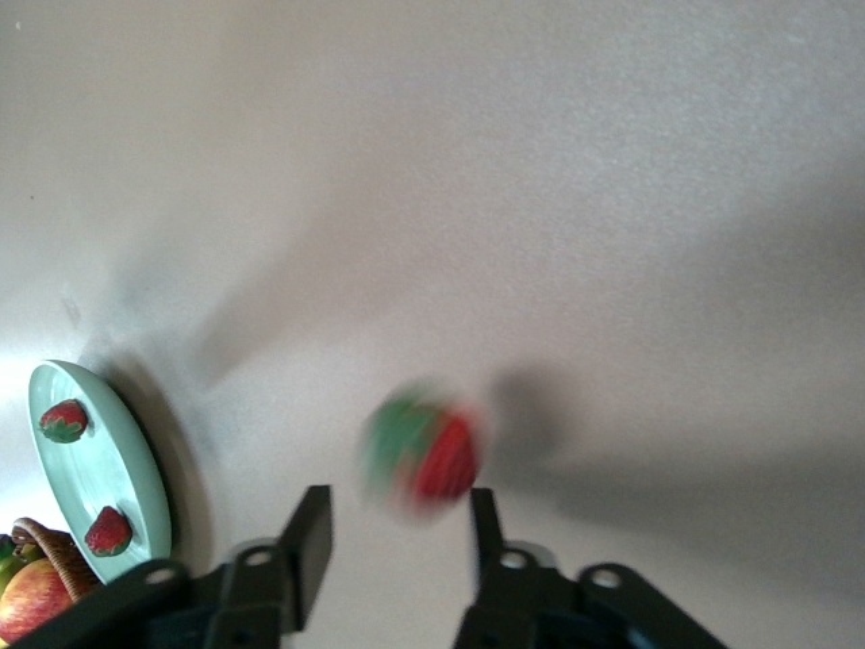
### Move the jaws to point at the red strawberry: how far each way in cm? Tell me briefly.
Jog 0.8 centimeters right and 1.9 centimeters up.

### Straight-line distance, gripper fingertips to the mint-green plate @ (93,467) in cm? Tell me briefly.
Approximately 42.0 centimeters.

